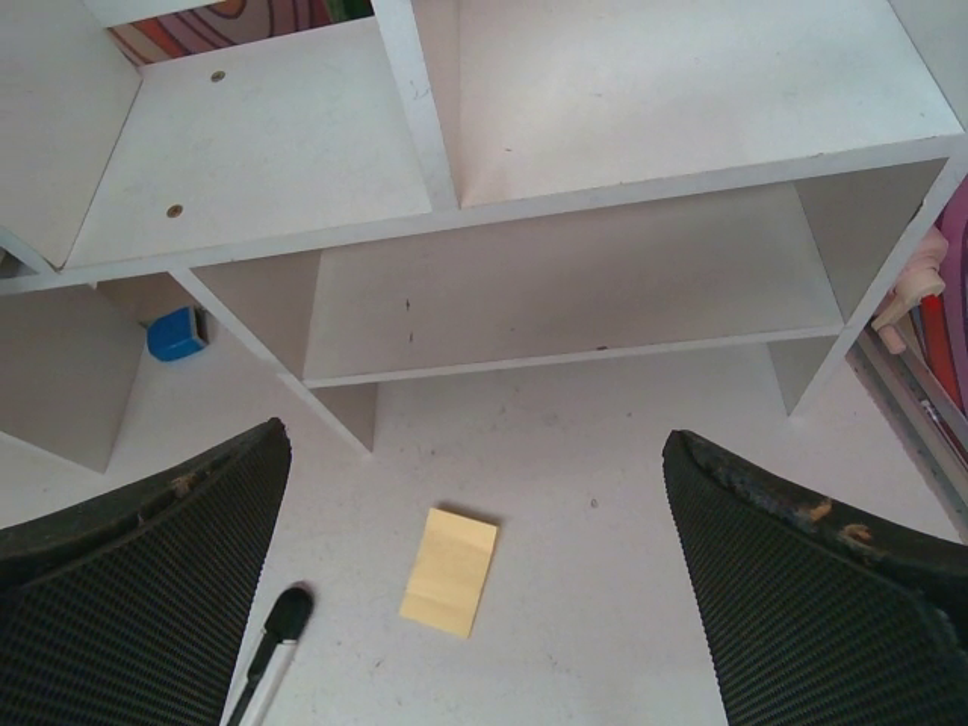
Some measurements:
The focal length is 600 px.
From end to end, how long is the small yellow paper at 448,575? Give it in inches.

2.9 inches

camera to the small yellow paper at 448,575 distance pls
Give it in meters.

0.411 meters

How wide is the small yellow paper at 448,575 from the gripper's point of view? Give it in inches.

2.0 inches

